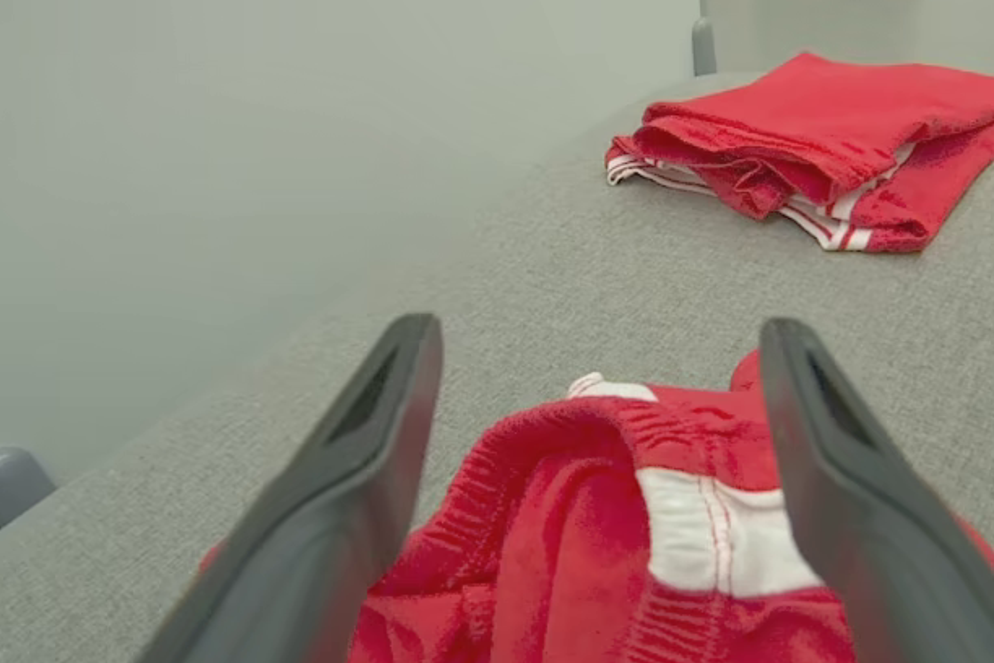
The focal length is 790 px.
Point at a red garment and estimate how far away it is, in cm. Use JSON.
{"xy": [845, 145], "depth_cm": 38.2}
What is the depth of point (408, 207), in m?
0.782
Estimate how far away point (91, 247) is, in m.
0.564
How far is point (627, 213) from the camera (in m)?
0.428
